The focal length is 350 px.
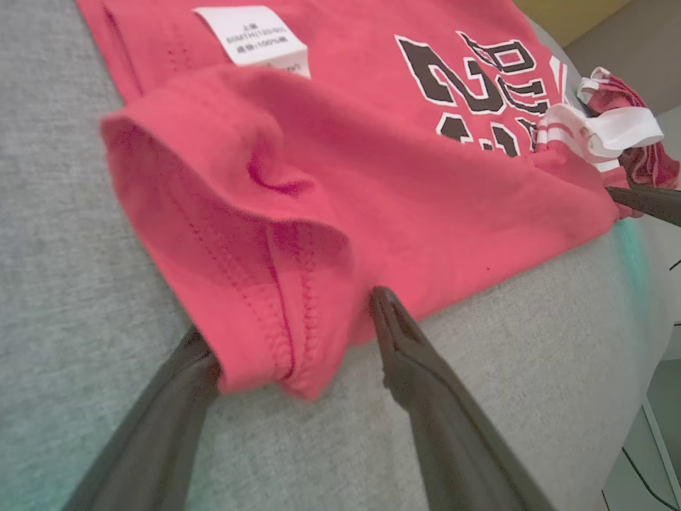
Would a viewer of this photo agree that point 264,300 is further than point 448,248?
No

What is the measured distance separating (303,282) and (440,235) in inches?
3.06

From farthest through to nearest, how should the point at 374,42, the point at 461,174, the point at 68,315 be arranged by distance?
the point at 374,42, the point at 461,174, the point at 68,315

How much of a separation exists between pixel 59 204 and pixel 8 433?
5.2 centimetres

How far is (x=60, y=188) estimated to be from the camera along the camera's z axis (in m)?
0.08

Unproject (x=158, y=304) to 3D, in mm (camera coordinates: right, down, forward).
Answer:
(-46, 13, 84)

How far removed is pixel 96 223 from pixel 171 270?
0.92 inches

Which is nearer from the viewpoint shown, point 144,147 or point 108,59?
point 144,147

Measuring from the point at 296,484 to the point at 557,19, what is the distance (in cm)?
87.7

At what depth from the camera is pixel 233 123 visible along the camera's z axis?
7.2 centimetres

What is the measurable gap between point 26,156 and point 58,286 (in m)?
0.03

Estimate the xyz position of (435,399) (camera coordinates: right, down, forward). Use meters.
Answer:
(0.019, 0.029, 0.071)

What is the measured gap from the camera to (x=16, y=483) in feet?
0.19

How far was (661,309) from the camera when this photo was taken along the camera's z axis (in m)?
0.41

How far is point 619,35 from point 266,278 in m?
0.97

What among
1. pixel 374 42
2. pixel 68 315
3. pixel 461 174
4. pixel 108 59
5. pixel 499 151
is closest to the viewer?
pixel 68 315

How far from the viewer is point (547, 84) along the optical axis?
0.28m

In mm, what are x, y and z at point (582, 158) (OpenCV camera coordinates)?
(158, -64, 245)

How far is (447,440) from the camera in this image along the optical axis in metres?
0.06

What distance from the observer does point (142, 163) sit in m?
0.08

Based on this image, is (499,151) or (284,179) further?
(499,151)

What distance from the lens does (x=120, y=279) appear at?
0.263 feet

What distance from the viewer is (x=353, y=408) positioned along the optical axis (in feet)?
0.36
